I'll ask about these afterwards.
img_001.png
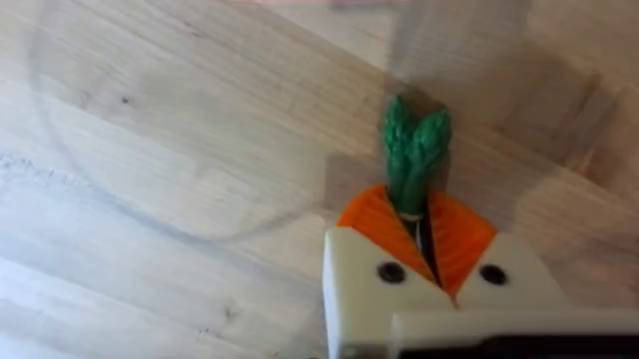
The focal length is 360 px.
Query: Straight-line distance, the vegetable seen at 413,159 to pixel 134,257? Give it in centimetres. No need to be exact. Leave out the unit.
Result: 19
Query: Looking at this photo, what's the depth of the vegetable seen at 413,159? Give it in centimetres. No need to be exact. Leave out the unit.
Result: 19
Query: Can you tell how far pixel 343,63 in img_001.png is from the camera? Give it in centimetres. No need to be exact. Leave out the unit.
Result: 18
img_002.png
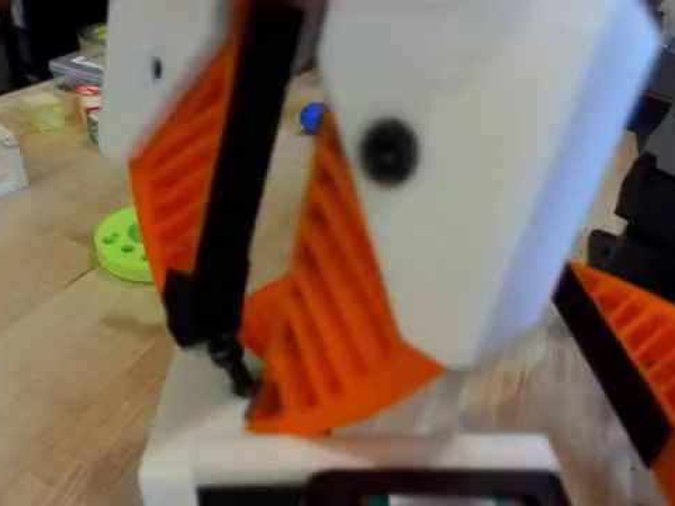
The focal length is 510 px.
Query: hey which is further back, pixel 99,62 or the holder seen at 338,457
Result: pixel 99,62
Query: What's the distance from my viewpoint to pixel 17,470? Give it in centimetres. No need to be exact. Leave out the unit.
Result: 27
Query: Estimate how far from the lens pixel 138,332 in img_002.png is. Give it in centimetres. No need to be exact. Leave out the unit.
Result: 36
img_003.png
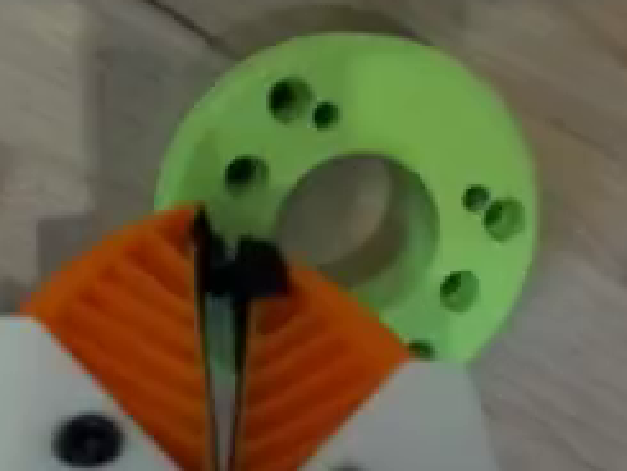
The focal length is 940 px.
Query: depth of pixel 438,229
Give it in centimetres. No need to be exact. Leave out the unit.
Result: 21
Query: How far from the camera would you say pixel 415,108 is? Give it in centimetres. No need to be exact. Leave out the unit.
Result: 21
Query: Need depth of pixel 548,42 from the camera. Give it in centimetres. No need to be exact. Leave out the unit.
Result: 23
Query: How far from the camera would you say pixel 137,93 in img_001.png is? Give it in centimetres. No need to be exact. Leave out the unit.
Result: 19
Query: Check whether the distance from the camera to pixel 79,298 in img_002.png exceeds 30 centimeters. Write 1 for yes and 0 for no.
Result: 1
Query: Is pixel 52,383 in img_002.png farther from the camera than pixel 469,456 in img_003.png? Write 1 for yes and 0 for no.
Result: 1
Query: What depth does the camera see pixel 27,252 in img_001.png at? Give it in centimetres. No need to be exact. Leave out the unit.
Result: 25
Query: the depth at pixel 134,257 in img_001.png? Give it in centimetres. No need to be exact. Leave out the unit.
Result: 24
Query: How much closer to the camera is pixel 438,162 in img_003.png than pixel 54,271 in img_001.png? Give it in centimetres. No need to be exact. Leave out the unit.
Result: 5
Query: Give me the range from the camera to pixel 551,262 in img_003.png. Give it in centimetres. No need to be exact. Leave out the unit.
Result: 25
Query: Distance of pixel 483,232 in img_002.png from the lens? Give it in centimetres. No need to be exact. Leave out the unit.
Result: 8
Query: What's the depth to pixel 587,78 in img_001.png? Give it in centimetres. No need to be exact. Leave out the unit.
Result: 17
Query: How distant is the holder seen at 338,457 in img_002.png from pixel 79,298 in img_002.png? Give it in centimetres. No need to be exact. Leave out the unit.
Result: 32
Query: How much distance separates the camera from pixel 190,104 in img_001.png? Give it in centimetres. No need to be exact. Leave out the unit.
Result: 19
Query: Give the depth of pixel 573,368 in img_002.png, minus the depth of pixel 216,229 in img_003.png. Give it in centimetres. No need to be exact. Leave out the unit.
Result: 19
